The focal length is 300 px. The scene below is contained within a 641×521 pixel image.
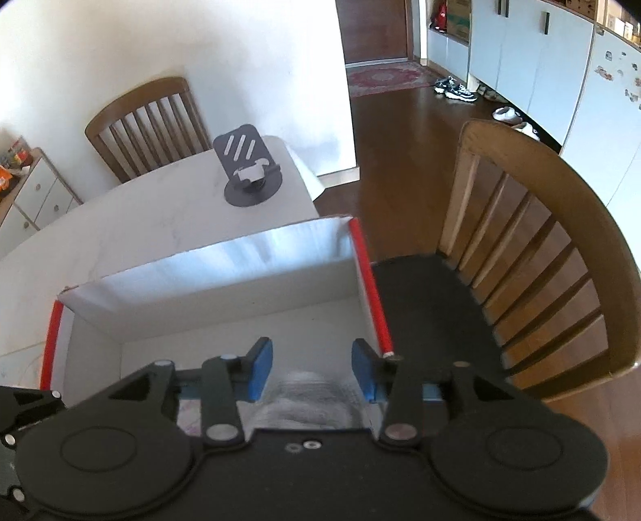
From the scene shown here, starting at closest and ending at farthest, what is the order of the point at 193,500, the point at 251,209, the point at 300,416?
1. the point at 193,500
2. the point at 300,416
3. the point at 251,209

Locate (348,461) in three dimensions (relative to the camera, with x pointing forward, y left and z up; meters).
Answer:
(0.047, -0.005, -0.038)

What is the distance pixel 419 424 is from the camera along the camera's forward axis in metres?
0.058

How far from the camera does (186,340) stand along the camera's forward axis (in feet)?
0.880

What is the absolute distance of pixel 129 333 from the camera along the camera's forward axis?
10.40 inches

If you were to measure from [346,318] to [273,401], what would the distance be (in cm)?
9.7

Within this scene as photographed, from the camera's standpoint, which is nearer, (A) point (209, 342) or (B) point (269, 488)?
(B) point (269, 488)

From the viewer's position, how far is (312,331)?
0.261 metres

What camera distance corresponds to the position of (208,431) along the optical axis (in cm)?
5.4

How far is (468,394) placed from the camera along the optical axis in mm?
68

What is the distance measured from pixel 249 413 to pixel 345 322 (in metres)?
0.115

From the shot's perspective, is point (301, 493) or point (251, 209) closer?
point (301, 493)

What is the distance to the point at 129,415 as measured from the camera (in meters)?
0.053

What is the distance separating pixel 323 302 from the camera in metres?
0.277

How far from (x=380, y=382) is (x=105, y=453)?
81 mm

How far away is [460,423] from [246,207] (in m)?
0.363

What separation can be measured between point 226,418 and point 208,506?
2.6cm

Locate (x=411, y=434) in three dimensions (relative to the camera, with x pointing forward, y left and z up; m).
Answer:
(0.054, -0.020, -0.037)

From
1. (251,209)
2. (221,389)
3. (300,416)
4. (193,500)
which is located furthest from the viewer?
(251,209)

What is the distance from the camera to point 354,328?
10.13 inches

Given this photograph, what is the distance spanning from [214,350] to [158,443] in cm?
22.6

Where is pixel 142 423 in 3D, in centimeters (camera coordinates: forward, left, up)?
(5.2, 4.0, -3.6)

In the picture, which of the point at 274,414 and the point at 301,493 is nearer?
the point at 301,493
